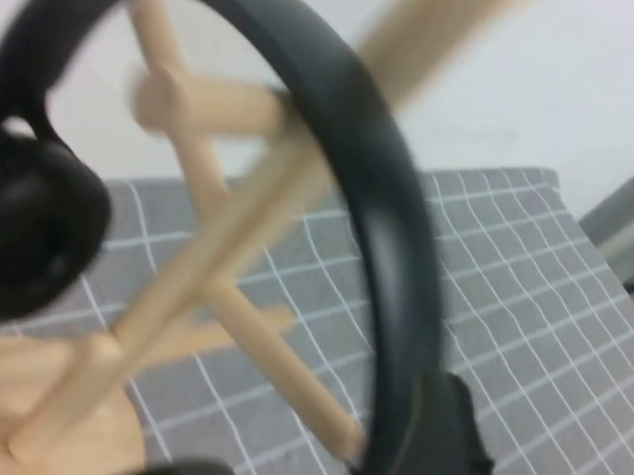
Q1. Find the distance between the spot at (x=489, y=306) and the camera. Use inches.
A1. 26.2

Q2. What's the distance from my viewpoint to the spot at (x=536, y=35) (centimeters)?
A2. 61.3

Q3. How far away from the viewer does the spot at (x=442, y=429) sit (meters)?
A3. 0.089

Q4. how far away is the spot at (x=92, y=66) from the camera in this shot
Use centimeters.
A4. 40.4

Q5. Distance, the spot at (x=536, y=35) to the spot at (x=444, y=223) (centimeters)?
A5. 18.4

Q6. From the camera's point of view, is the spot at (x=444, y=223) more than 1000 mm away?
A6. no

